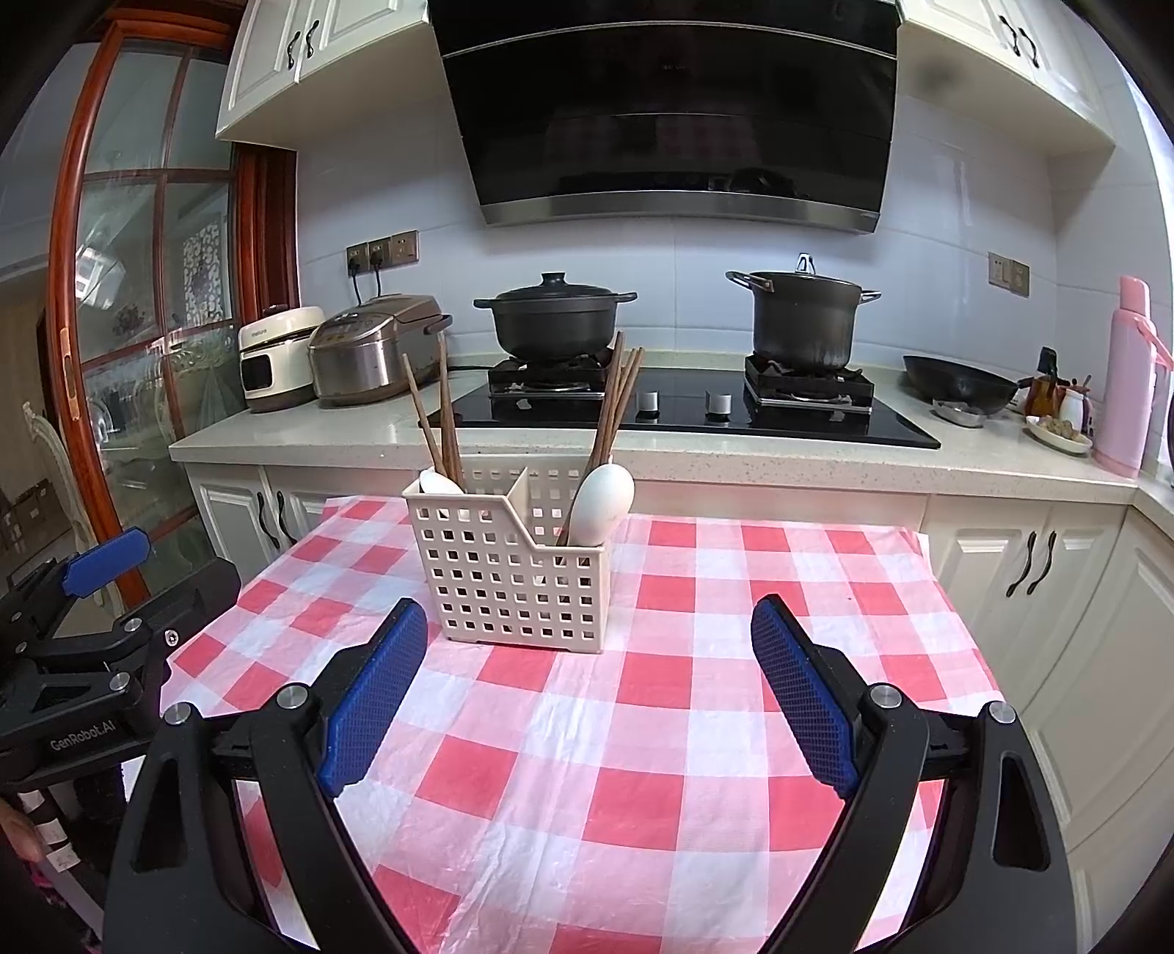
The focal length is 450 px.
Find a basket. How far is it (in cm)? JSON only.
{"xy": [495, 568], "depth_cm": 33.5}
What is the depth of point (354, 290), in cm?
114.0
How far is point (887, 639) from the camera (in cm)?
33.7
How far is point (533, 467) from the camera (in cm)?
38.2
